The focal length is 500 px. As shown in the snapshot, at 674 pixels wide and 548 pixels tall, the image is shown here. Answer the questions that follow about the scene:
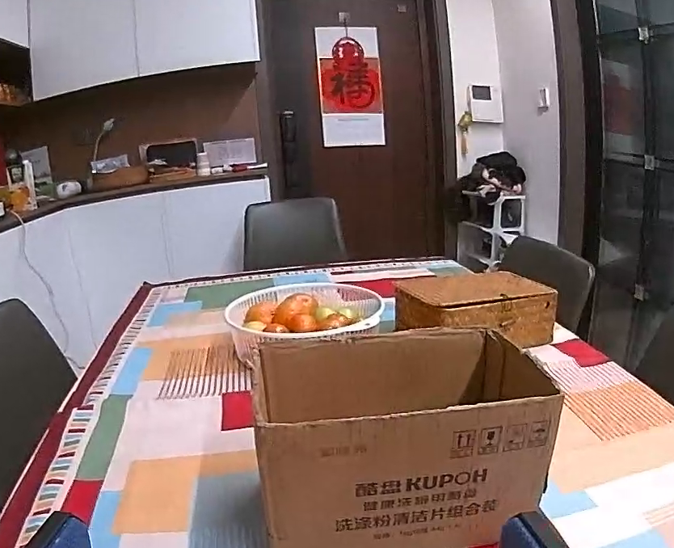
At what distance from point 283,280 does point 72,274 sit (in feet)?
3.77

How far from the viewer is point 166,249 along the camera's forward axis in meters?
2.06

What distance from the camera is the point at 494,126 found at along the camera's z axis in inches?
97.99

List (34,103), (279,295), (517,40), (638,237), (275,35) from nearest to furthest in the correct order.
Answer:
(279,295)
(638,237)
(34,103)
(517,40)
(275,35)

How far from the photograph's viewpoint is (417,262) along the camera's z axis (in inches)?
54.12

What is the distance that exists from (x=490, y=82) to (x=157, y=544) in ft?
8.58

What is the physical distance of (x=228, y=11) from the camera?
1868 millimetres

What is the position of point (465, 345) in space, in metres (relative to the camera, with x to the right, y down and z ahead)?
(0.125, 0.066, 0.466)

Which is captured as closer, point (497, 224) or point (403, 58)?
point (497, 224)

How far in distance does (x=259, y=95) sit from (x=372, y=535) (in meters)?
2.22

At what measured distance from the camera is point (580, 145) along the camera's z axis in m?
1.91

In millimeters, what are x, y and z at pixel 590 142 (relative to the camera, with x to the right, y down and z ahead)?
(1072, -603, 1880)

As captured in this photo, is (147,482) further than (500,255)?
No

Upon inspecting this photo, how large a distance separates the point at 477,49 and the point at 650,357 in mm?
2137

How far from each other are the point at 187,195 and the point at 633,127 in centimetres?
183.0

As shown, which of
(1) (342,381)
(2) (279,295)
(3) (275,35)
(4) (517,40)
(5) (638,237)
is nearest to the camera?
(1) (342,381)

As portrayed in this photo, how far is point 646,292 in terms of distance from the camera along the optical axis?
1.66 metres

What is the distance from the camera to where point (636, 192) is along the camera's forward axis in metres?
1.67

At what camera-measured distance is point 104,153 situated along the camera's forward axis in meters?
2.17

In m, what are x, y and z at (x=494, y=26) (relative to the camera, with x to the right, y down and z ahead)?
(0.854, -1.373, 2.367)

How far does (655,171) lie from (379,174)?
1.45 metres

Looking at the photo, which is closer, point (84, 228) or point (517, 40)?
point (84, 228)

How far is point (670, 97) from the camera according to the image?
138.1cm
